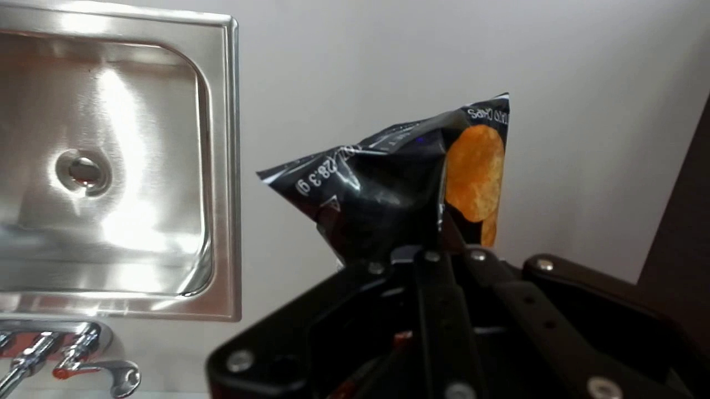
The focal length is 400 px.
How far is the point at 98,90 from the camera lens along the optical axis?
0.517 metres

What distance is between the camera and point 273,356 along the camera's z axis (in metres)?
0.085

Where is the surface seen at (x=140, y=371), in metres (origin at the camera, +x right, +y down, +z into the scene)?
(-0.296, 0.239, 0.550)

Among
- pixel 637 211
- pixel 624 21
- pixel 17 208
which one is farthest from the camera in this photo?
pixel 17 208

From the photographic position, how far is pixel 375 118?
444mm

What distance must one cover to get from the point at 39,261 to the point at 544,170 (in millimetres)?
667

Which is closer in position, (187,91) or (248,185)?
(248,185)

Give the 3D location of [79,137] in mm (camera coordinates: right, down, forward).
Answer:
(-373, -77, 540)

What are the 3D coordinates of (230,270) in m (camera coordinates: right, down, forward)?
(-0.158, 0.094, 0.500)

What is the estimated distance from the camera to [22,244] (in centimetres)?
56.3

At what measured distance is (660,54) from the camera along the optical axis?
43.9 cm

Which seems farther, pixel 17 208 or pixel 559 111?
pixel 17 208

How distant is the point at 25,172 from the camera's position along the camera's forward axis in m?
0.552

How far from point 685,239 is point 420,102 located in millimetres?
364

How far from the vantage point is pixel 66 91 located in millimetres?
515

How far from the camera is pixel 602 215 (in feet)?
1.656

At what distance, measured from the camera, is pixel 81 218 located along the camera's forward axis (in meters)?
0.579

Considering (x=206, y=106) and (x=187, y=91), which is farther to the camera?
(x=187, y=91)

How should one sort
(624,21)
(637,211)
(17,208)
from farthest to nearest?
(17,208)
(637,211)
(624,21)

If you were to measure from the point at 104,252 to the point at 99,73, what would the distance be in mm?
246

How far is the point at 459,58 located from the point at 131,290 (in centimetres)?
49.0

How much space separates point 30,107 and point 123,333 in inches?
12.38

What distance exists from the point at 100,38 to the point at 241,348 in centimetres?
43.3
